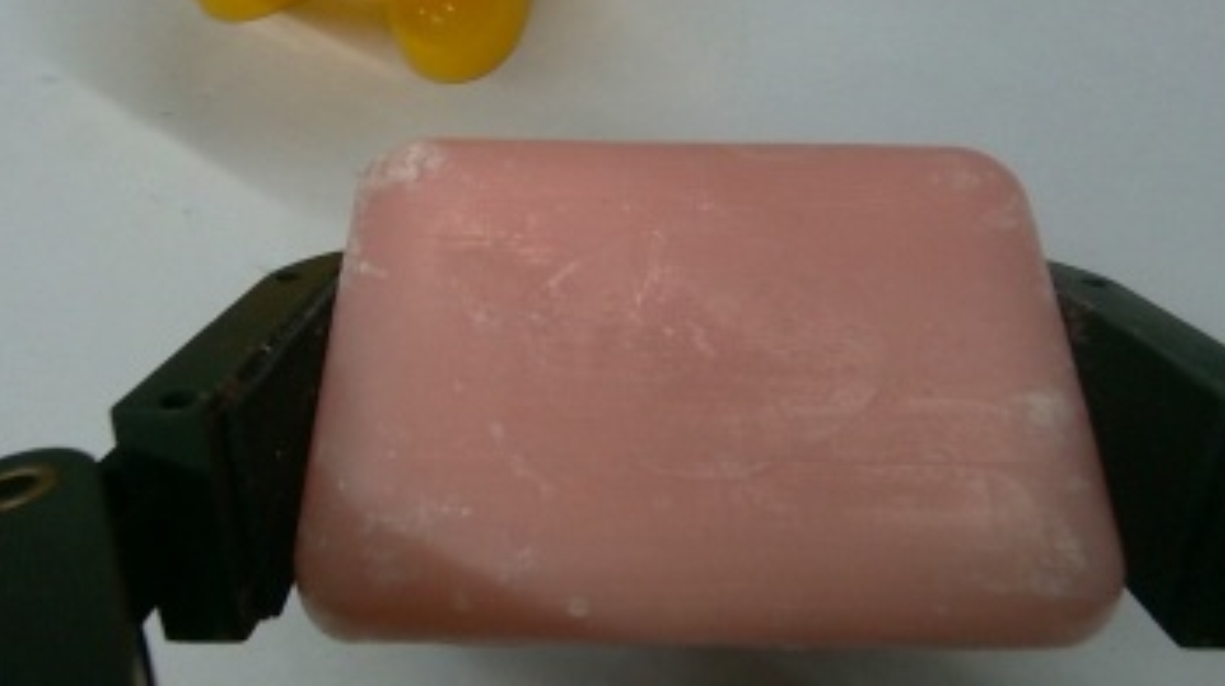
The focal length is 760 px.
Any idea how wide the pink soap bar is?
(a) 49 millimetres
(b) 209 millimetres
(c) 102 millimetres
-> (a) 49 millimetres
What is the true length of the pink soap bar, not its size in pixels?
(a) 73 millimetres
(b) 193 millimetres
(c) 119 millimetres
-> (a) 73 millimetres
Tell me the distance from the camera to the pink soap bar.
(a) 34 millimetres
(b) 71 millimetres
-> (b) 71 millimetres
